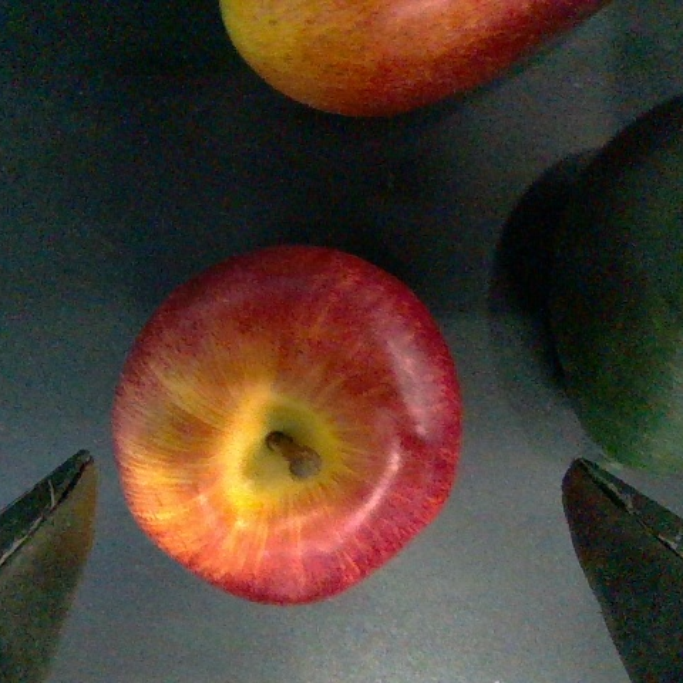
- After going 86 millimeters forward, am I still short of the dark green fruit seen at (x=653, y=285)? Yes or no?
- No
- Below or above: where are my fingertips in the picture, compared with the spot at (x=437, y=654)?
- Above
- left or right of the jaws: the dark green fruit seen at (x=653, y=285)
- Right
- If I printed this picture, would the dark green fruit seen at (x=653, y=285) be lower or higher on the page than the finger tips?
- Higher
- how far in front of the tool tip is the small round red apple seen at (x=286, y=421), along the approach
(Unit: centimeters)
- Approximately 1.1 centimeters
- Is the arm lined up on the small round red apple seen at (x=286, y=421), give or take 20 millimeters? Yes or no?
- Yes
